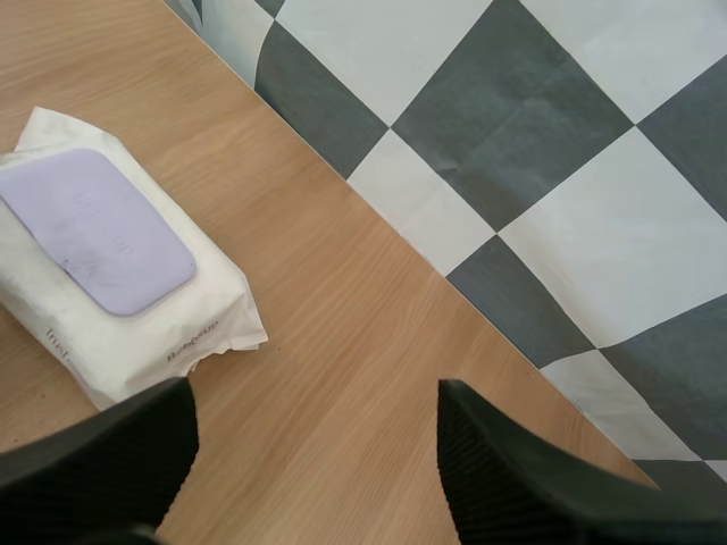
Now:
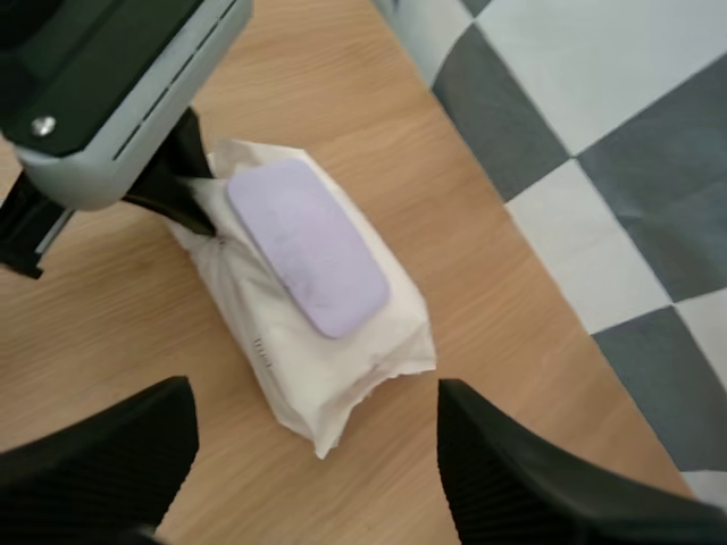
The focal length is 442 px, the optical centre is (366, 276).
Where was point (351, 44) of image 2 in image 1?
[163, 57]
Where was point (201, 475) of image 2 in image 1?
hidden
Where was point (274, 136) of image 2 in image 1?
hidden
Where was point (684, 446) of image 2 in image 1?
[536, 347]
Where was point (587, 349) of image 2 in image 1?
[445, 289]
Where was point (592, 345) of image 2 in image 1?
[448, 285]
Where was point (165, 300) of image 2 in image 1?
[16, 342]
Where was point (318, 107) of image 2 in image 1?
[142, 122]
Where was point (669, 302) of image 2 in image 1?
[494, 233]
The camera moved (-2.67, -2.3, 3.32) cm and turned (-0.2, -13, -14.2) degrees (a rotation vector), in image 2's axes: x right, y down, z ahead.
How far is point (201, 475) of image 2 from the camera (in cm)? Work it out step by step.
Same point in image 1: hidden, so can't triangulate
Depth by eye ≈ 27.5 cm
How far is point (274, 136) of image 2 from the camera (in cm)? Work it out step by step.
Same point in image 1: hidden, so can't triangulate
Depth by eye ≈ 37.4 cm
